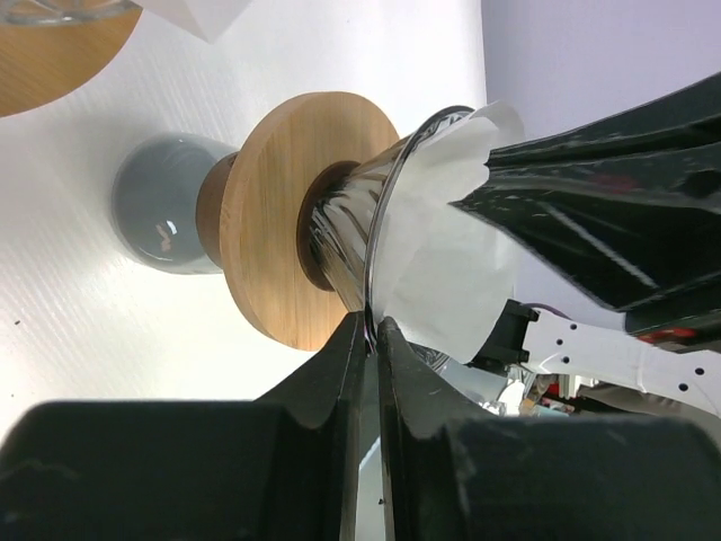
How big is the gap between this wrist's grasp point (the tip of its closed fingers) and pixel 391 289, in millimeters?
16

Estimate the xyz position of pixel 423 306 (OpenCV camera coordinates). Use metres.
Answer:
(0.022, 0.013, 0.168)

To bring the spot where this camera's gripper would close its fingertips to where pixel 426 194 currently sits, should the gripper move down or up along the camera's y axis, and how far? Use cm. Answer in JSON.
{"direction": "up", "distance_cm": 4.5}

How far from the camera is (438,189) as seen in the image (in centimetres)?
15.0

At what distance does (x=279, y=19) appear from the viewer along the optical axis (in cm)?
32.9

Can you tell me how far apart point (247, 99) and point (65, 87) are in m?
0.225

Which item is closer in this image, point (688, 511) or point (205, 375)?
point (688, 511)

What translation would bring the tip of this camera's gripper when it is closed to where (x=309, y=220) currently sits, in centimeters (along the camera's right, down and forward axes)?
(-2.5, -4.1, 3.7)

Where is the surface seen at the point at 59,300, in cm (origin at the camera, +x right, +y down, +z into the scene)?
(-17.0, 1.6, 24.1)

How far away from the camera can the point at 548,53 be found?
2.031 ft

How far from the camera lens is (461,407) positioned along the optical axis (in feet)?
0.247

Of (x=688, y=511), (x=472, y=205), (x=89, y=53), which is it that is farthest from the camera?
(x=472, y=205)

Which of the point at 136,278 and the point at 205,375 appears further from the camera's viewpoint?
the point at 205,375

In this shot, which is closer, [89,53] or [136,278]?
[89,53]

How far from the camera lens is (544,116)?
0.671 m

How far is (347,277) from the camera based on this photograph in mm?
157

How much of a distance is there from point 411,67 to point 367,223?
39.6cm

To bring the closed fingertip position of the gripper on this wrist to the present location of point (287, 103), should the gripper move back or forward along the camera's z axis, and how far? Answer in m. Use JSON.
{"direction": "forward", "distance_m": 0.028}

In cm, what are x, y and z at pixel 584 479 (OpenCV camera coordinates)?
(1.5, 1.4, 3.0)

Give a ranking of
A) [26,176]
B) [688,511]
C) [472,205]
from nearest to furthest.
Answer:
[688,511] → [472,205] → [26,176]

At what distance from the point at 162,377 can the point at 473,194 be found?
25.2 centimetres

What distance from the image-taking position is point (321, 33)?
0.365 metres

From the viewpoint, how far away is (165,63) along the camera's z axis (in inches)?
10.49

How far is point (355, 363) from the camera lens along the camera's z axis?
0.107m

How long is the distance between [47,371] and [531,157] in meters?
0.269

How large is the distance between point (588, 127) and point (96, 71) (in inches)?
5.51

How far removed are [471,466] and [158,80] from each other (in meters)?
0.298
